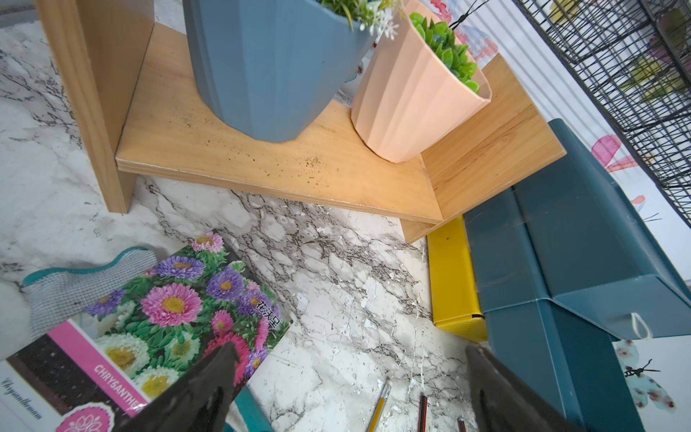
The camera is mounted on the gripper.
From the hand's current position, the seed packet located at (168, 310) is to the left.
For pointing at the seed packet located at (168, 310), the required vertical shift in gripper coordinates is down.
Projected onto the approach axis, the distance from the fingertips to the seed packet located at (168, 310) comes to 2.7 in.
